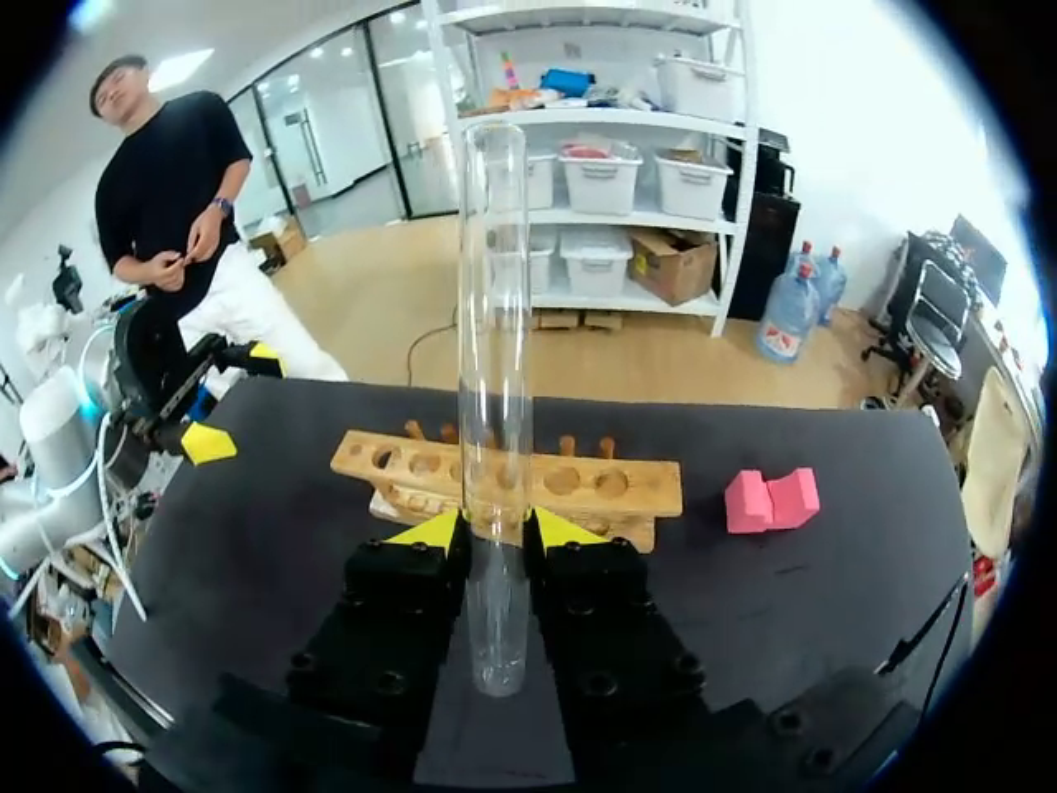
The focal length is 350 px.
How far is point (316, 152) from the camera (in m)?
3.036
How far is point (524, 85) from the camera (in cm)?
116.7
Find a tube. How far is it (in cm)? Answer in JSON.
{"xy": [492, 215], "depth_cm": 10.6}
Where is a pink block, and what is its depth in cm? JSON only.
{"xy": [750, 512], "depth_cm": 20.8}
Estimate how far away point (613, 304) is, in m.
1.499
